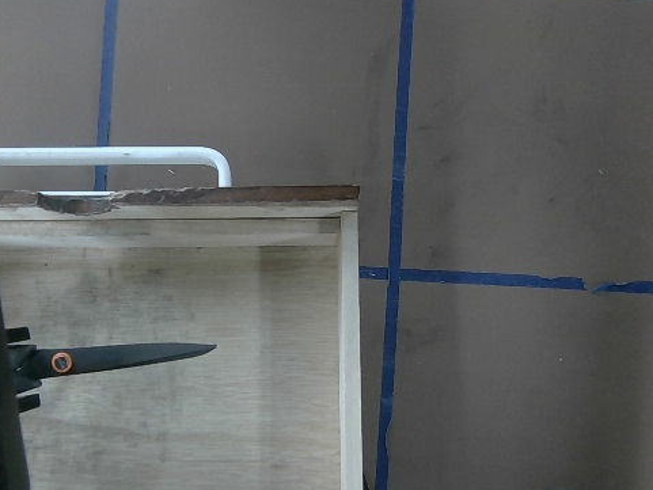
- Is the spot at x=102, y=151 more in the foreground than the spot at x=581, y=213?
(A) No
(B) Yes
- B
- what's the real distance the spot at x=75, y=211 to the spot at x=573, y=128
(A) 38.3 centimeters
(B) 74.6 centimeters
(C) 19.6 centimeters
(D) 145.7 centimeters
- A
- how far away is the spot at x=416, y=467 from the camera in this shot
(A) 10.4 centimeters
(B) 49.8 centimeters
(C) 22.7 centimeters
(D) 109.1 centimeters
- B
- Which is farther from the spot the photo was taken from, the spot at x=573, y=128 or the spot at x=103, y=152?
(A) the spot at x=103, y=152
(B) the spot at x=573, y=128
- B
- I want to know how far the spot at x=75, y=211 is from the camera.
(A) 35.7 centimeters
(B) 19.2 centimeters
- A
